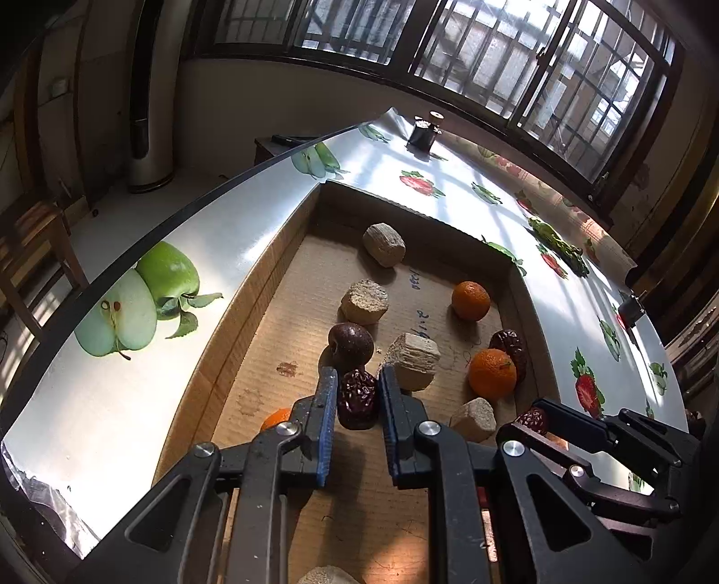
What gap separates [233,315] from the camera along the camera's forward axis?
0.400ft

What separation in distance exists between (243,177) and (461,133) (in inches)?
47.16

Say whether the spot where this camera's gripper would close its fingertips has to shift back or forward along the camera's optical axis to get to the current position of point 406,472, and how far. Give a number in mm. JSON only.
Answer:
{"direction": "back", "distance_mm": 66}

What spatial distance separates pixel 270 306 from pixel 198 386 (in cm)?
8.1

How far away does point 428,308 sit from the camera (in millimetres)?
210

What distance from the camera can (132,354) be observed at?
0.11 metres

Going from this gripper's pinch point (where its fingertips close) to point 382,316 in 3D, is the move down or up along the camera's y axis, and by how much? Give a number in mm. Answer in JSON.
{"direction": "up", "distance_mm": 25}

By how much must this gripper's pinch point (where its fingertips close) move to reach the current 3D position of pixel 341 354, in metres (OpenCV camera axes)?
(-0.009, -0.007, 0.016)

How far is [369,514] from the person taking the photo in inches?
4.18

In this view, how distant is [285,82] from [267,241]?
137.5cm

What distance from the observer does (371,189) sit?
32.7cm

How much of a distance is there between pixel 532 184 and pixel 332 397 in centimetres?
75.0

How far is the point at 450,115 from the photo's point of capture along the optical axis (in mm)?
992

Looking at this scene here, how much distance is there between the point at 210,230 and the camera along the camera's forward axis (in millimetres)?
175

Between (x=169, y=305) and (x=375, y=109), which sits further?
(x=375, y=109)

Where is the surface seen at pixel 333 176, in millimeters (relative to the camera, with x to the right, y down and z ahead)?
(-31, -155, 313)

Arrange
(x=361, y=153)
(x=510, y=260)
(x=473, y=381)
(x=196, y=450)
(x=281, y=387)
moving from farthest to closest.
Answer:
(x=361, y=153) → (x=510, y=260) → (x=473, y=381) → (x=281, y=387) → (x=196, y=450)

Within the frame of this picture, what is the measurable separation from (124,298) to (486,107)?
5.051 feet

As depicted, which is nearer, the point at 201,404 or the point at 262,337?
the point at 201,404

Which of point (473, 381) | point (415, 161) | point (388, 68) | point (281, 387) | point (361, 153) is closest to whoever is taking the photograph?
point (281, 387)

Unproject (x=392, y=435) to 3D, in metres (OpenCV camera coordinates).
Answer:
(0.010, 0.040, 0.077)

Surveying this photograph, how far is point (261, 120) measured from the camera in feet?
3.93

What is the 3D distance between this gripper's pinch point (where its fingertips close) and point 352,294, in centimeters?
5.7

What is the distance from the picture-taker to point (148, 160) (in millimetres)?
1139

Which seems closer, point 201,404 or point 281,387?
point 201,404

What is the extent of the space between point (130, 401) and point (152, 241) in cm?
10.6

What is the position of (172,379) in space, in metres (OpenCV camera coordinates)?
(-0.098, 0.041, 0.119)
